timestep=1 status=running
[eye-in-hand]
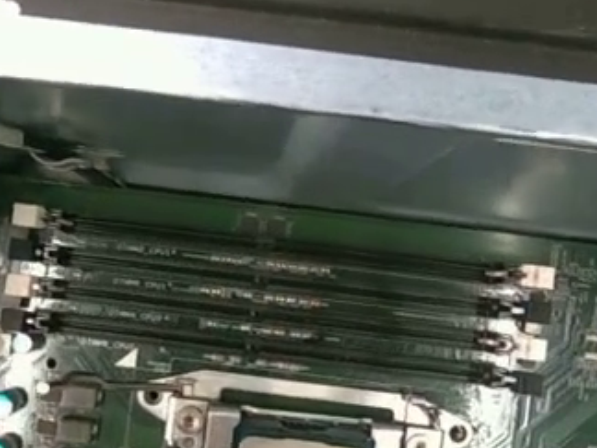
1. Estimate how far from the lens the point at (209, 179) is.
0.203 metres
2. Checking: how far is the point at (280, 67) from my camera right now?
0.079 metres
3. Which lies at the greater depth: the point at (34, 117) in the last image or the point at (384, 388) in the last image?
the point at (384, 388) in the last image
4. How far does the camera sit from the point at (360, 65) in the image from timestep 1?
0.080 metres
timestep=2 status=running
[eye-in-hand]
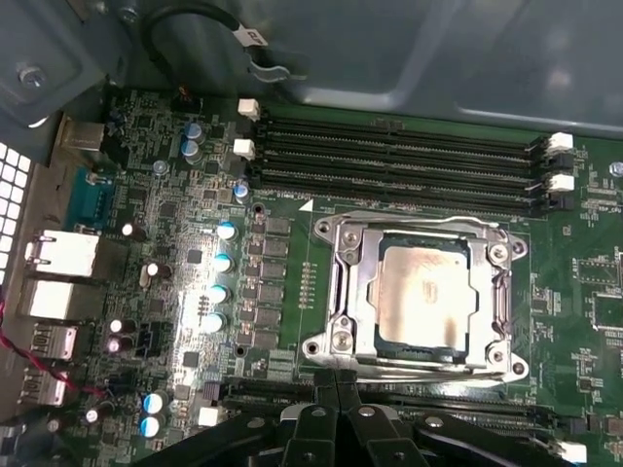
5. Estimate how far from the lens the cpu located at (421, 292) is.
0.172 metres
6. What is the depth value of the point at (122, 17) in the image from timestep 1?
0.077 metres
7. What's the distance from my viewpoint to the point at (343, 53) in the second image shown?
0.163 metres
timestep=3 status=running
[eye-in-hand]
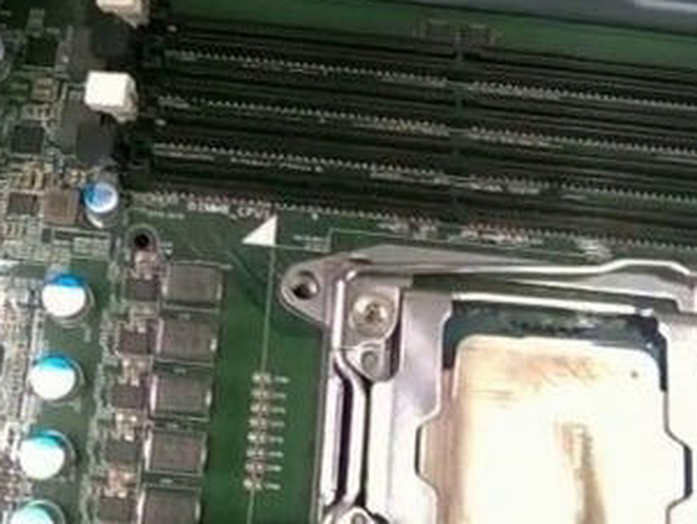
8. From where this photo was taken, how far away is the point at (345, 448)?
0.170 metres
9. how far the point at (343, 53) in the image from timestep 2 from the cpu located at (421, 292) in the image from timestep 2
0.109 metres
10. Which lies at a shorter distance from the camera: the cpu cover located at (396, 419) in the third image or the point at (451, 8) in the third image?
the cpu cover located at (396, 419) in the third image
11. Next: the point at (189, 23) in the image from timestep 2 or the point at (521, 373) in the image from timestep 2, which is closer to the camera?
the point at (189, 23) in the image from timestep 2
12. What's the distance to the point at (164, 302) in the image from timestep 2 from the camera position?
0.176 metres
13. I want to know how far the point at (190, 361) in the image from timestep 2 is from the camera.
0.171 metres
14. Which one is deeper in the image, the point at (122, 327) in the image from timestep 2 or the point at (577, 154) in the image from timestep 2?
the point at (577, 154) in the image from timestep 2
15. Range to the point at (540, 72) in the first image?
0.082 metres
